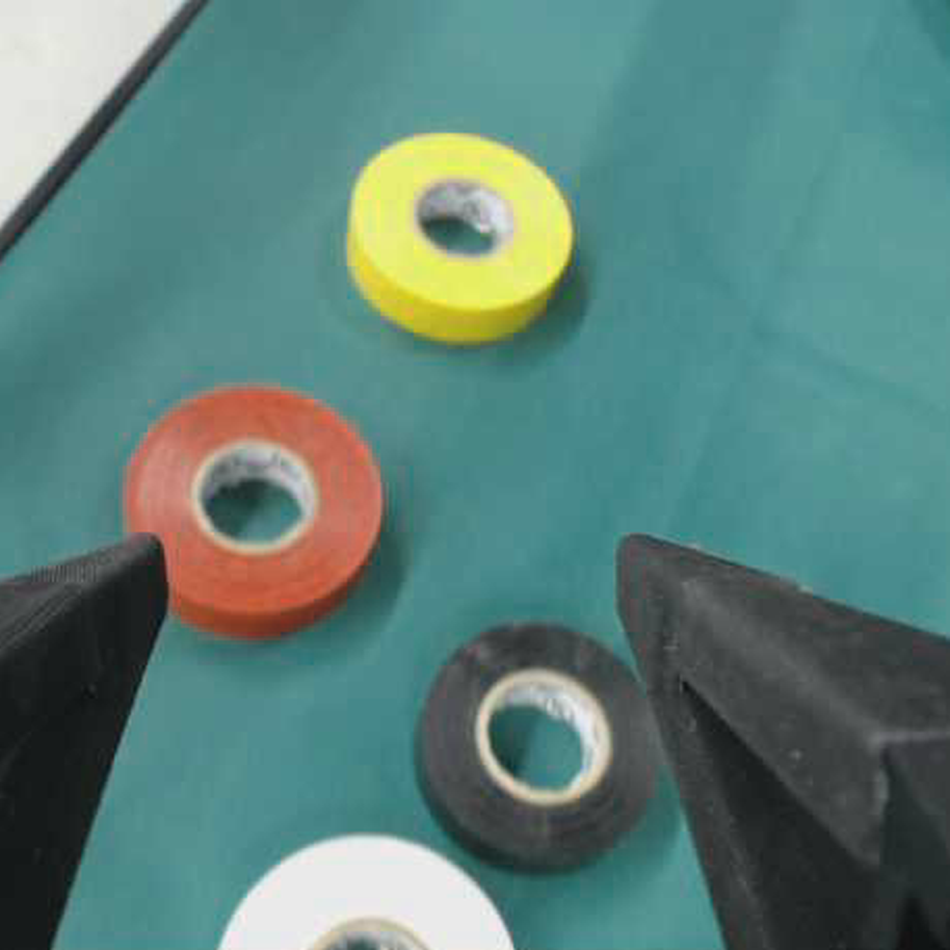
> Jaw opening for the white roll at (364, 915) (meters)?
I'd put it at 0.026m.
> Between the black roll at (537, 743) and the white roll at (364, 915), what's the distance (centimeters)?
They're about 7.4cm apart.
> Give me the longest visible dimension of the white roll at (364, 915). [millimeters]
60mm.
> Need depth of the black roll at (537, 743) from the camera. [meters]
0.376m.
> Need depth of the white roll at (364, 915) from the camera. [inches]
Roughly 13.0in.
